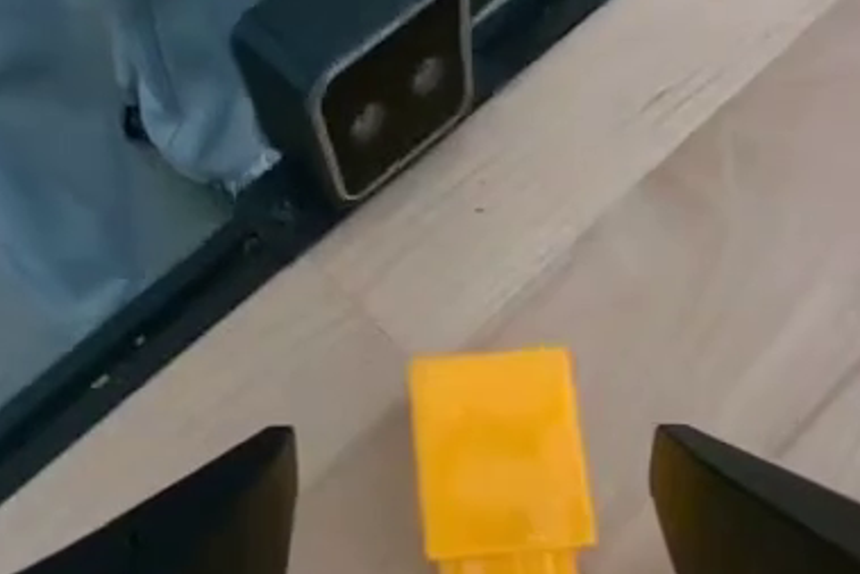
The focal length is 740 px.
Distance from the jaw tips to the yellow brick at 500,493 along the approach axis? 1.9 cm.
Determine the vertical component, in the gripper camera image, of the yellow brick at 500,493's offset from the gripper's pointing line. Down 1.9 cm.
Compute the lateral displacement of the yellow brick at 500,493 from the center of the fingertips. Right 0.7 cm.
